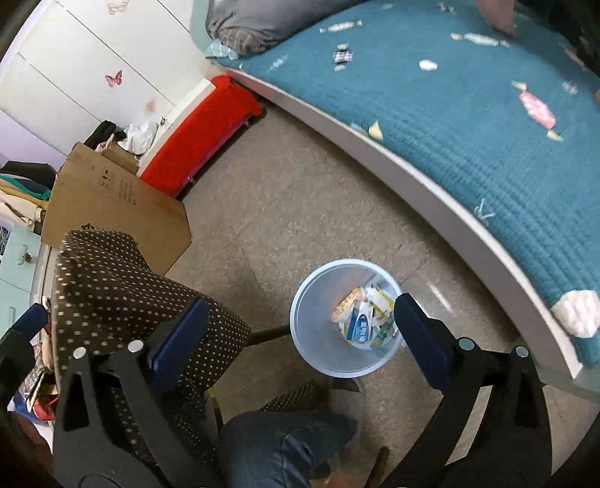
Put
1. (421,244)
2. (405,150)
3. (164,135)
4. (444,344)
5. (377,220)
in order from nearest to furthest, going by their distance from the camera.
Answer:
(444,344) < (405,150) < (421,244) < (377,220) < (164,135)

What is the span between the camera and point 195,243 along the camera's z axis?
1168 millimetres

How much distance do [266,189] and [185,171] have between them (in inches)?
23.92

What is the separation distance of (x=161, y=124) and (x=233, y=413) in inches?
65.96

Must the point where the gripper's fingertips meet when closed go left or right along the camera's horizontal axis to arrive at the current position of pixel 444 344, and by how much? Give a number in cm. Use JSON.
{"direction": "right", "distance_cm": 5.3}

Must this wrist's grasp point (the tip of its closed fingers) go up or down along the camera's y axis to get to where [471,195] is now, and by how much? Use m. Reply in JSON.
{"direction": "up", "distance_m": 0.085}

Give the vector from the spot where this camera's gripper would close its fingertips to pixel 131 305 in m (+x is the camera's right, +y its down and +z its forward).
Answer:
(-0.198, 0.049, 0.074)

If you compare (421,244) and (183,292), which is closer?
(183,292)

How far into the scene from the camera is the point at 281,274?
86.5 cm

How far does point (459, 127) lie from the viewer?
0.921 feet

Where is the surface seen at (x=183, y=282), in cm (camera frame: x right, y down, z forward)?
(-63.1, 27.2, 110.7)

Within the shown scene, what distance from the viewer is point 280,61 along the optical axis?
2.125 ft

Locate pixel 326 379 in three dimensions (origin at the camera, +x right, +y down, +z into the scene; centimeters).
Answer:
(8.1, 48.8, 64.7)

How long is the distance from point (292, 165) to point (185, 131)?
2.167ft

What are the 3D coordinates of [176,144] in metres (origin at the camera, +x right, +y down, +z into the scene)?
(-0.711, -0.494, 1.109)

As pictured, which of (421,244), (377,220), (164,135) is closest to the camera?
(421,244)

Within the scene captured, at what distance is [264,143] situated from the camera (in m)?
1.197

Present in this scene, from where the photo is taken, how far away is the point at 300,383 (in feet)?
2.221

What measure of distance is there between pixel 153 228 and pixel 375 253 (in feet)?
3.434

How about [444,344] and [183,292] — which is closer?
[444,344]

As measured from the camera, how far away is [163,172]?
1.169m

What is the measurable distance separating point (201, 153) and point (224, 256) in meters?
0.662

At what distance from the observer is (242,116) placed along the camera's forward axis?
122.0cm

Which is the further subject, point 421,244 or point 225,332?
point 421,244

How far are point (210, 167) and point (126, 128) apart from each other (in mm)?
684

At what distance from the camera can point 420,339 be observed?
0.264 feet

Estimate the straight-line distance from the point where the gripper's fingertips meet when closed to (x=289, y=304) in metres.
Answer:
0.714
